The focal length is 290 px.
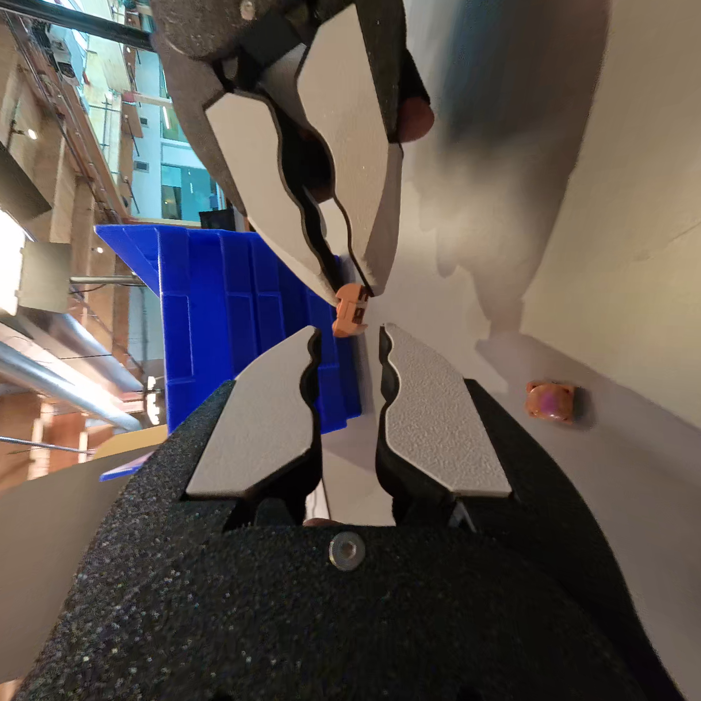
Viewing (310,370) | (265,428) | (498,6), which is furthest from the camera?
(498,6)

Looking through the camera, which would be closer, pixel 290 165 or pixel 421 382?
pixel 421 382

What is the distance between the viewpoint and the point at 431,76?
18.7cm

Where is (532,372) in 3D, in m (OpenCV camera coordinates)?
(0.086, 0.011, 0.139)

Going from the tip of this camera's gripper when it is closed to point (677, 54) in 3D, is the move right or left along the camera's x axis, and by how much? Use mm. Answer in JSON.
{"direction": "right", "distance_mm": 101}

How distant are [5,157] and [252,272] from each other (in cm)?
65.5

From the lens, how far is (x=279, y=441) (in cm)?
7.4

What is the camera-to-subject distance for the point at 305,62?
10.1 cm

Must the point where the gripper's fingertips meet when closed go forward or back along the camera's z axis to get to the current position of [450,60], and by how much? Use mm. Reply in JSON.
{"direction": "forward", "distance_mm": 27}

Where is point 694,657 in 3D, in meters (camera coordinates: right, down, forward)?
(0.112, 0.099, 0.095)

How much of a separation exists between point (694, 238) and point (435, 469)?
0.11 metres

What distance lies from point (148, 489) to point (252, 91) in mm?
144

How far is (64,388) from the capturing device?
3356mm

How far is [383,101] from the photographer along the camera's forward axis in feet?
0.32

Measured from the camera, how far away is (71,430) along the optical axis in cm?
453.0

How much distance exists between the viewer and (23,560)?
1.621 ft

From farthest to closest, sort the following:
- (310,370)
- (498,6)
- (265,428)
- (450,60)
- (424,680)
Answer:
(450,60) > (498,6) > (310,370) > (265,428) > (424,680)

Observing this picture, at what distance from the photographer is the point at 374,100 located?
99 millimetres

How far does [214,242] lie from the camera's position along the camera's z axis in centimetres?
28.1

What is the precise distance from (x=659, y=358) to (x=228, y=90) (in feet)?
0.60

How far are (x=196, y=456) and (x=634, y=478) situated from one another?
146mm

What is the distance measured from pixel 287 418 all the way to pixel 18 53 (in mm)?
6846

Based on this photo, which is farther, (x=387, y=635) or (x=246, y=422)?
(x=246, y=422)

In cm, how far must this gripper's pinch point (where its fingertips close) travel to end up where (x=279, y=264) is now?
19.0

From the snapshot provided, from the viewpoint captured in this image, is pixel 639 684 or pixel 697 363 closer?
pixel 639 684

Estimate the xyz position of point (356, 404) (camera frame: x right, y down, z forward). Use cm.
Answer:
(0.6, 5.8, 31.8)

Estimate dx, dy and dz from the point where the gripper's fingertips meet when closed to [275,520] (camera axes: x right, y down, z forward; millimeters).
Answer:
(-14, 43, -87)
